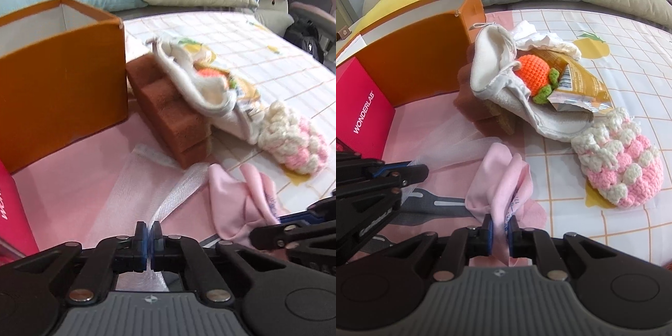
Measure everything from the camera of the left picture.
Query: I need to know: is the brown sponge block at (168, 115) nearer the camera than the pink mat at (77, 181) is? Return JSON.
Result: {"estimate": true}
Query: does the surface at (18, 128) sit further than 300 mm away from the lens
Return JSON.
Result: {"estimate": false}
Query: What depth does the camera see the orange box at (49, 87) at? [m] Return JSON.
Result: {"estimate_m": 0.168}
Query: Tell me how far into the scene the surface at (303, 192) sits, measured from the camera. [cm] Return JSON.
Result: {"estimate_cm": 21.9}
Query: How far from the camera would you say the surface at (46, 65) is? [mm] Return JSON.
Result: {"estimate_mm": 152}
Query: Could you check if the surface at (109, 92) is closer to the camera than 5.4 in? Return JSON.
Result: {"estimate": false}
